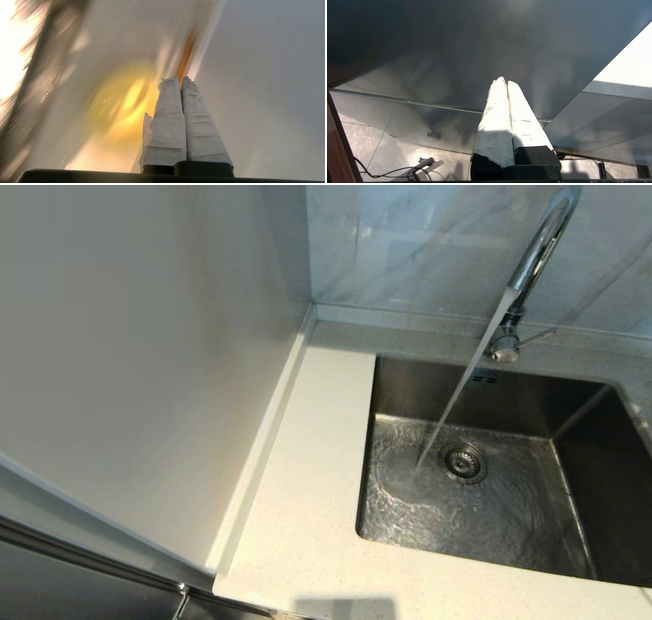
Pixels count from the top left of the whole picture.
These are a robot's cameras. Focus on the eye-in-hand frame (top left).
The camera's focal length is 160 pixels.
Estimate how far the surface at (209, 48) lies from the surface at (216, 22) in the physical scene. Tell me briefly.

Around 4.6 cm, point to point.

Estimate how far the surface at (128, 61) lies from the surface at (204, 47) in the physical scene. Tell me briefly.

Around 13.8 cm, point to point.

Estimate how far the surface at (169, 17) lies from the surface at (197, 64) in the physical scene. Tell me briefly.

Around 9.6 cm, point to point.

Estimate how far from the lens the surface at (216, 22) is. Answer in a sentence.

The depth is 29.0 cm.

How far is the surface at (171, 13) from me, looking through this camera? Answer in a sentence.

The camera is 28.0 cm from the surface at (171, 13).

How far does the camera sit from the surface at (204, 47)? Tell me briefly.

About 29.4 cm.

